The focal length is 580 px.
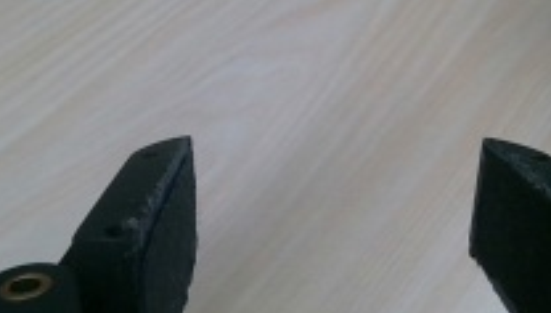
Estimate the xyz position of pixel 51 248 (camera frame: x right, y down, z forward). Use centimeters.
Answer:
(-7.9, 3.2, 20.6)

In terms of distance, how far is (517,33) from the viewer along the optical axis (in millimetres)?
271

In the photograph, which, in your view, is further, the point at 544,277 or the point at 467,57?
the point at 467,57

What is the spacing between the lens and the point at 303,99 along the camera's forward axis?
242mm

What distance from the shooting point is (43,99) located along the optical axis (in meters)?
0.228

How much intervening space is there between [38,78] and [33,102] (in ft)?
0.035

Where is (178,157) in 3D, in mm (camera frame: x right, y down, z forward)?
(-16, 0, 95)

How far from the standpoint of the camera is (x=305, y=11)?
10.28 inches

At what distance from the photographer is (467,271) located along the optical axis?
220mm

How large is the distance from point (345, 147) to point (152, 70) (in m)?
0.086

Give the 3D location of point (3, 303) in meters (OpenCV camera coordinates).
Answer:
(-0.031, 0.017, 0.066)

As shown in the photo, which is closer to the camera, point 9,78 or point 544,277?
point 544,277

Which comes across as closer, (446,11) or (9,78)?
(9,78)

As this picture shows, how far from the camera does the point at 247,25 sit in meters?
0.255

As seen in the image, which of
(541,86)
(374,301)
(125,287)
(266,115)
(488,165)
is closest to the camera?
(125,287)

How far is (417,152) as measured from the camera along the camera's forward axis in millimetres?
239

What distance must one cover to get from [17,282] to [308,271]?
152 millimetres

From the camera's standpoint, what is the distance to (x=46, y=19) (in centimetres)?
24.2

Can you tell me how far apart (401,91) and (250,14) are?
7.5 centimetres

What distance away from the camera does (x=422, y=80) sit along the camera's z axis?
25.3cm

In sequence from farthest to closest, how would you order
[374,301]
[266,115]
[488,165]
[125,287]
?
1. [266,115]
2. [374,301]
3. [488,165]
4. [125,287]

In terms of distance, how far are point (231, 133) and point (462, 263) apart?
0.339ft

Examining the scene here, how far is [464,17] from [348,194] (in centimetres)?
11.1
